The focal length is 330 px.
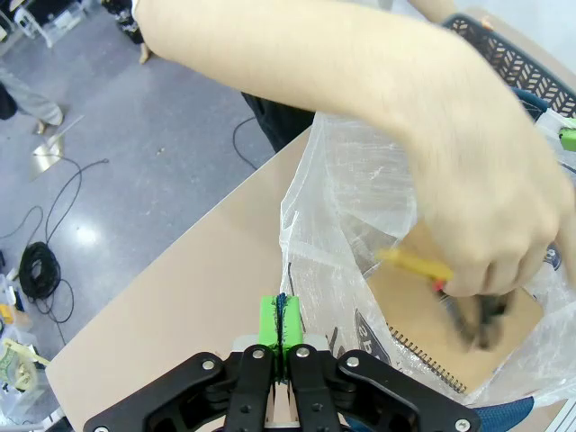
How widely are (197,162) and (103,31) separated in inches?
79.16

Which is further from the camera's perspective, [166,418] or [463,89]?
[463,89]

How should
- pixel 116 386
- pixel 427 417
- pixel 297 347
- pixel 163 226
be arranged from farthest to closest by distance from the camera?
pixel 163 226
pixel 116 386
pixel 297 347
pixel 427 417

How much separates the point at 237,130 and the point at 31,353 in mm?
1623

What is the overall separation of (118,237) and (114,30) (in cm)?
202.6

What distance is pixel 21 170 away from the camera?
6.151 ft

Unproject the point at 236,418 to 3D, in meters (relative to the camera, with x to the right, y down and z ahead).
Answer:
(-0.013, 0.056, 0.082)

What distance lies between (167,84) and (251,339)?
6.757ft

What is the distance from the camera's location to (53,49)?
245.1cm

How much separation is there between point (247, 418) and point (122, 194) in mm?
1745

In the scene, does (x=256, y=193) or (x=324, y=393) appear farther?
(x=256, y=193)

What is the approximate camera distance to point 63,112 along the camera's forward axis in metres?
1.977

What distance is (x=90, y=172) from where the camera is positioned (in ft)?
5.590

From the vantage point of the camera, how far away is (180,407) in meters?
0.091

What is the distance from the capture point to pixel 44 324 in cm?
142.9

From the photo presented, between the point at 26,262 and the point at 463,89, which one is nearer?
the point at 463,89

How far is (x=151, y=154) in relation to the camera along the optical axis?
1.654 metres

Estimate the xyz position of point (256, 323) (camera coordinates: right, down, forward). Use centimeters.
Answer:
(-3.1, 13.0, 40.7)

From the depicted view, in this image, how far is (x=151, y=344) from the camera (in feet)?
1.374

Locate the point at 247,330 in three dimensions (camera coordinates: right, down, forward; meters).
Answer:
(-0.044, 0.139, 0.405)

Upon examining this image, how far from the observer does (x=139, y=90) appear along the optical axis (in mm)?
1868

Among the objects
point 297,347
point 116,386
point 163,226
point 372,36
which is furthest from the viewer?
point 163,226

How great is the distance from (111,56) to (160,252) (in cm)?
178.0
